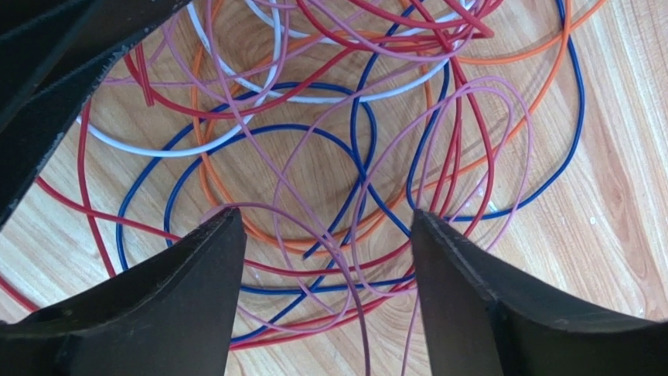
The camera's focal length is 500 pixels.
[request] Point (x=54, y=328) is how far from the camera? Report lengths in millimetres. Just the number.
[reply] 63
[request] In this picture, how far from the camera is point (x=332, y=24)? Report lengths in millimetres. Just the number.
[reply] 164
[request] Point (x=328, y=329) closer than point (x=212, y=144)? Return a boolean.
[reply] False
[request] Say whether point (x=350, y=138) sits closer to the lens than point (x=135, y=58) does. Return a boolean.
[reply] False
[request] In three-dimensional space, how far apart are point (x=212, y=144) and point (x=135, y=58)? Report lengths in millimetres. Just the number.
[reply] 35
